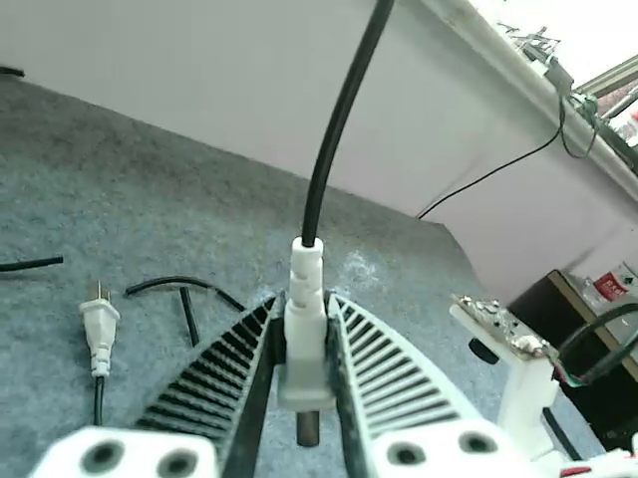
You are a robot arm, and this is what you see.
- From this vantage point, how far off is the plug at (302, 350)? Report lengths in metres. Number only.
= 0.115
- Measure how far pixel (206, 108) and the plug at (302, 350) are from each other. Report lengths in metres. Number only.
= 0.384
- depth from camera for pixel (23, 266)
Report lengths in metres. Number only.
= 0.245
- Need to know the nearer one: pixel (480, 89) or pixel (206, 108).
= pixel (206, 108)
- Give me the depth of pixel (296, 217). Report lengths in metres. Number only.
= 0.495
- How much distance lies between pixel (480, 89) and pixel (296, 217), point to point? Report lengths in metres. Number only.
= 0.272
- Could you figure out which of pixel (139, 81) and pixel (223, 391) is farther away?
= pixel (139, 81)
